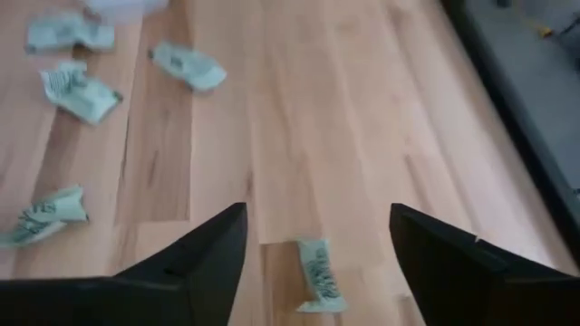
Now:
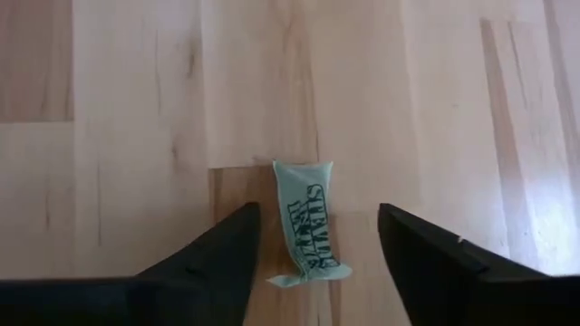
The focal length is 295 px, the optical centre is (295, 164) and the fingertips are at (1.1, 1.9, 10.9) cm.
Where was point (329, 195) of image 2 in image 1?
[330, 258]
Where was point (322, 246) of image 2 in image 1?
[329, 282]
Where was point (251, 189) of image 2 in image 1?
[285, 257]
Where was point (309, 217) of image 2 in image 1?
[319, 266]
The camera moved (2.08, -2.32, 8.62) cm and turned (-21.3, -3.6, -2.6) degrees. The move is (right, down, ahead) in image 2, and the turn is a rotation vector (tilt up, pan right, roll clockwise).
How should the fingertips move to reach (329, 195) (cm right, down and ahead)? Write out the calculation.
In image 1: (330, 258)
Lens distortion: small
Corrected for the turn = (330, 258) rotated by (21.3, 3.6, 2.6) degrees = (345, 147)
Shift in y = 147 − 195 = -48 px
Pixels from centre = 147 − 164 = -17 px
Depth = (focal length × move down − pixels from centre × move ahead) ÷ shift = (295 × (-2.32) − (-17) × 8.62) ÷ (-48) = (-684.4 − (-146.54)) ÷ (-48) = -537.86 ÷ (-48) = 11.2 cm
Right of the camera = (x − centre x) × depth ÷ focal length = (329 − 295) × 11.2 ÷ 295 = 1.3 cm
Down from the camera = (y − centre y) × depth ÷ focal length = (195 − 164) × 11.2 ÷ 295 = 1.2 cm
From the fingertips = (right, down, depth) − fingertips = (1.3, 1.2, 11.2) − (1.1, 1.9, 10.9) = (0.2, -0.7, 0.3) cm
Between the fingers? maybe
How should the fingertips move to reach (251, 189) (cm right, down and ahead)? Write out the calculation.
In image 1: (285, 257)
Lens distortion: small
Corrected for the turn = (285, 257) rotated by (21.3, 3.6, 2.6) degrees = (302, 144)
Shift in x = 302 − 251 = 51 px
Pixels from centre = 302 − 295 = 7 px
Depth = (focal length × move right − pixels from centre × move ahead) ÷ shift = (295 × 2.08 − 7 × 8.62) ÷ 51 = (613.6 − 60.34) ÷ 51 = 553.26 ÷ 51 = 10.8 cm
Right of the camera = (x − centre x) × depth ÷ focal length = (251 − 295) × 10.8 ÷ 295 = -1.6 cm
Down from the camera = (y − centre y) × depth ÷ focal length = (189 − 164) × 10.8 ÷ 295 = 0.9 cm
From the fingertips = (right, down, depth) − fingertips = (-1.6, 0.9, 10.8) − (1.1, 1.9, 10.9) = (-2.7, -1.0, -0.1) cm
Between the fingers? maybe
